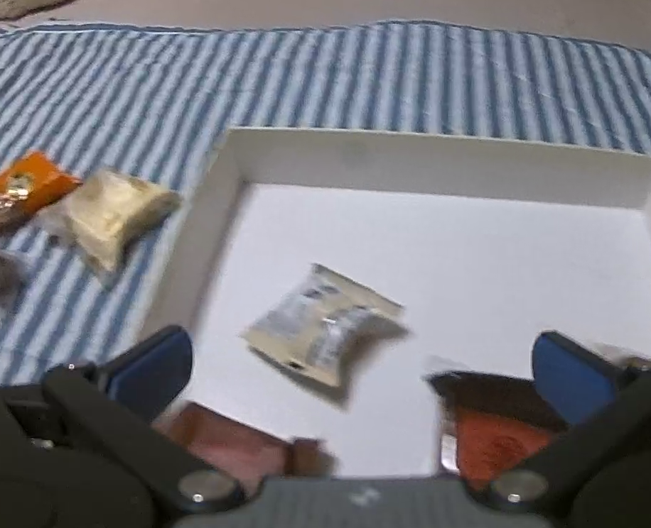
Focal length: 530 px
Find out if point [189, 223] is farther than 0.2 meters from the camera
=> yep
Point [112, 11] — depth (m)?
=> I'd estimate 0.630 meters.
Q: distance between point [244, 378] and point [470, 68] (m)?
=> About 0.363 meters.
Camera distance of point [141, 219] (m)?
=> Point [141, 219] sits about 0.379 meters away.
